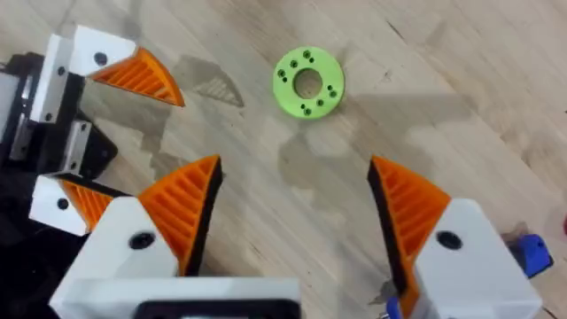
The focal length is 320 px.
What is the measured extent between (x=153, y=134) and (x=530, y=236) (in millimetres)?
510

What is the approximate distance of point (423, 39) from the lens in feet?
1.28

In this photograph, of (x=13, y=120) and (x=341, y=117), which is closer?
(x=13, y=120)

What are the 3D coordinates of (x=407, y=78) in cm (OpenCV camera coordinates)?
(14.8, -9.5, 40.1)

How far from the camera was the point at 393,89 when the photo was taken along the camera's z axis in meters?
0.41

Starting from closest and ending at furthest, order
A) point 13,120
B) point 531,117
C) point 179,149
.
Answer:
point 13,120, point 531,117, point 179,149

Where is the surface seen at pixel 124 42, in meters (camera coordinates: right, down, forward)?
(-0.136, -0.095, 0.272)

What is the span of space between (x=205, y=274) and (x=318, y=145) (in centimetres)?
26.4

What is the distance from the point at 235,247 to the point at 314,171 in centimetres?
16.6

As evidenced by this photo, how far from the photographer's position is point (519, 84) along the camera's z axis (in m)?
0.38

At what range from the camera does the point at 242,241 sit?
47.6 cm

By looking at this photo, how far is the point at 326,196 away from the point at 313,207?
0.03 m

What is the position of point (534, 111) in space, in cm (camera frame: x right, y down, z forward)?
(29.4, -5.2, 38.4)

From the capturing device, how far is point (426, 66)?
1.296 ft

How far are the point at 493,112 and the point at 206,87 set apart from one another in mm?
365

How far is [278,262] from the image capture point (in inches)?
18.61

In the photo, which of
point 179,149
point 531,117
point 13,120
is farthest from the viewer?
point 179,149

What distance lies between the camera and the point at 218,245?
484mm

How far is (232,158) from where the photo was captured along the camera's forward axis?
1.497 feet

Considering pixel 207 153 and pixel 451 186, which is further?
pixel 207 153

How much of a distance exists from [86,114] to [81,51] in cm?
24.8

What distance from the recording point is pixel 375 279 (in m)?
0.45
